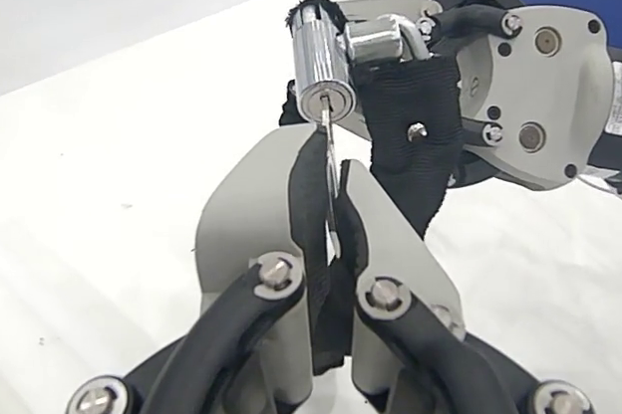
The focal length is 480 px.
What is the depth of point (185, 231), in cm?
35.8
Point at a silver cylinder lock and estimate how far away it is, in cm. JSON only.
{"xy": [319, 60], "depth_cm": 14.3}
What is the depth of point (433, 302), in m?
0.091
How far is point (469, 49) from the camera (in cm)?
19.6
